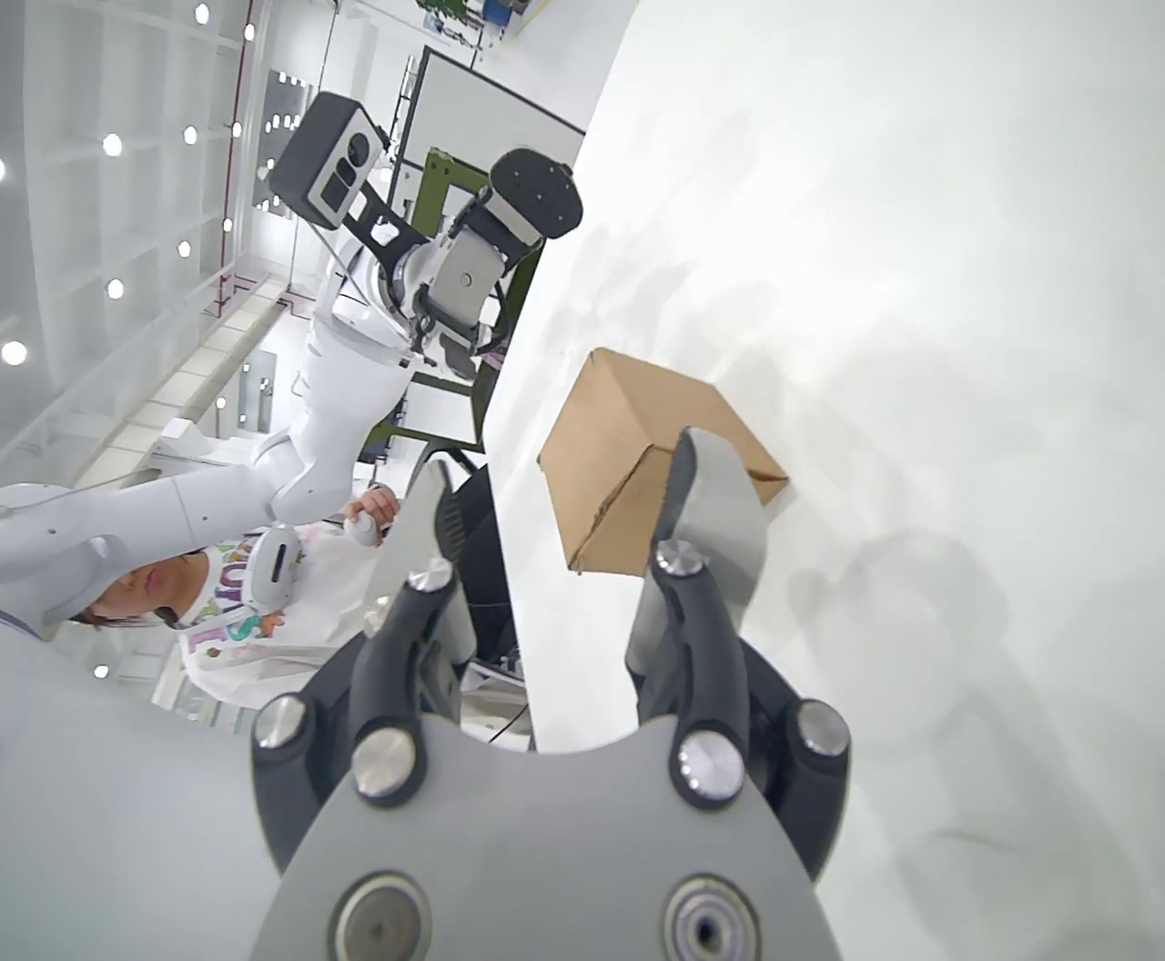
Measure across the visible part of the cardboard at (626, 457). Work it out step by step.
Actual span ≈ 10.7 cm
Endpoints: (552, 500), (725, 400)
Span in pixels = sqrt((725 - 552)^2 + (500 - 400)^2) = 200 px
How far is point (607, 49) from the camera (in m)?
2.028
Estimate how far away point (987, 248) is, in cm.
13.6
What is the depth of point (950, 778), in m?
0.121
